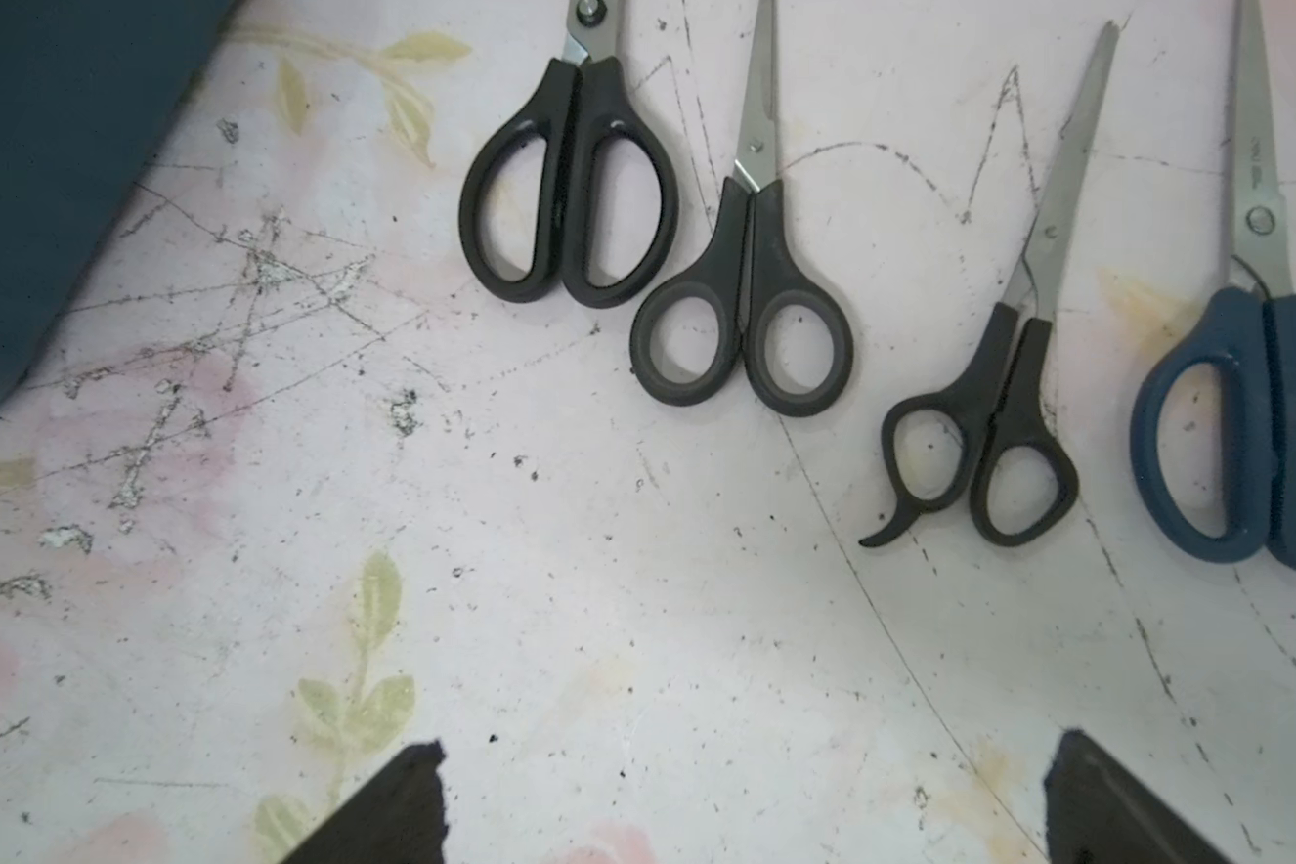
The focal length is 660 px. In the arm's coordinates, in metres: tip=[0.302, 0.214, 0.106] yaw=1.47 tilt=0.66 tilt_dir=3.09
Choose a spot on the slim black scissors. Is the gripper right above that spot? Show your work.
Slim black scissors: at (991, 406)
Going straight down, the gripper lands at: (750, 667)
Error right in the image ≈ 0.067 m
Error up in the image ≈ 0.067 m
Image right, in the arm's axes = (cos(yaw), sin(yaw)) = (cos(1.47), sin(1.47)) = (0.101, 0.995)
Image up, in the arm's axes = (-sin(yaw), cos(yaw)) = (-0.995, 0.101)
Move = error right * image right + error up * image up = 0.067 * (0.101, 0.995) + 0.067 * (-0.995, 0.101) = (-0.060, 0.073) m
Target = tip + move = (0.302, 0.214) + (-0.060, 0.073) = (0.242, 0.287) m
Distance to move = sqrt((-0.060)^2 + 0.073^2) = 0.094 m
Lined up (within 0.02 m)? 0.094 >= 0.02, so no
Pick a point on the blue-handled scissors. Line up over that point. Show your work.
Blue-handled scissors: at (1258, 332)
Going straight down, the gripper lands at: (750, 667)
Error right in the image ≈ 0.138 m
Error up in the image ≈ 0.085 m
Image right, in the arm's axes = (cos(yaw), sin(yaw)) = (cos(1.47), sin(1.47)) = (0.101, 0.995)
Image up, in the arm's axes = (-sin(yaw), cos(yaw)) = (-0.995, 0.101)
Move = error right * image right + error up * image up = 0.138 * (0.101, 0.995) + 0.085 * (-0.995, 0.101) = (-0.071, 0.146) m
Target = tip + move = (0.302, 0.214) + (-0.071, 0.146) = (0.231, 0.360) m
Distance to move = sqrt((-0.071)^2 + 0.146^2) = 0.162 m
Lined up before the move (within 0.02 m)? 0.162 >= 0.02, so no
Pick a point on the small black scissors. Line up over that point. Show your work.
Small black scissors: at (581, 112)
Going straight down, the gripper lands at: (750, 667)
Error right in the image ≈ -0.054 m
Error up in the image ≈ 0.152 m
Image right, in the arm's axes = (cos(yaw), sin(yaw)) = (cos(1.47), sin(1.47)) = (0.101, 0.995)
Image up, in the arm's axes = (-sin(yaw), cos(yaw)) = (-0.995, 0.101)
Move = error right * image right + error up * image up = -0.054 * (0.101, 0.995) + 0.152 * (-0.995, 0.101) = (-0.157, -0.038) m
Target = tip + move = (0.302, 0.214) + (-0.157, -0.038) = (0.145, 0.176) m
Distance to move = sqrt((-0.157)^2 + (-0.038)^2) = 0.162 m
Lined up before the move (within 0.02 m)? 0.162 >= 0.02, so no
